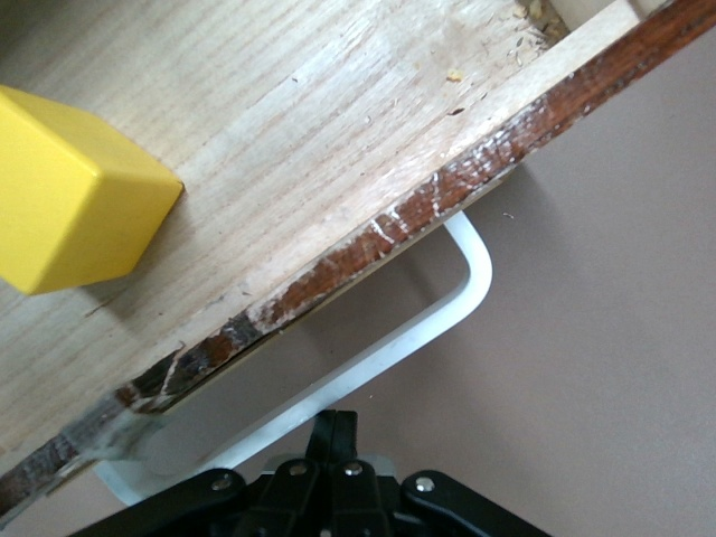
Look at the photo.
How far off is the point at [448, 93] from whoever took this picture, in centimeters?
15.9 cm
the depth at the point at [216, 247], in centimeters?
17.9 cm
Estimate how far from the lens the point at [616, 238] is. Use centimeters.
26.6 cm
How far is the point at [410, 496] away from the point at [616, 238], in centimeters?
23.0 cm
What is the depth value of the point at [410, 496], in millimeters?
105 mm
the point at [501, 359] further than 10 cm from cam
Yes
